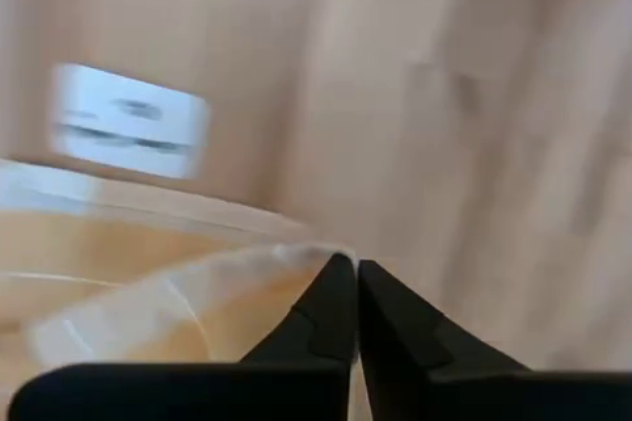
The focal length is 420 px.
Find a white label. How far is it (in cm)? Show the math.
Location: (131, 122)
Edges: (59, 106), (200, 141)
Apparent size = √((200 - 59)² + (141 - 106)²) = 145 px
Actual size ≈ 5.1 cm
Distance from the camera = focal length × actual size / apparent size = 420 × 5.1 / 145 = 14.8 cm
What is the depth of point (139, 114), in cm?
15.9
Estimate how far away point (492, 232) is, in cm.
20.2
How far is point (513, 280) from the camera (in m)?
0.213
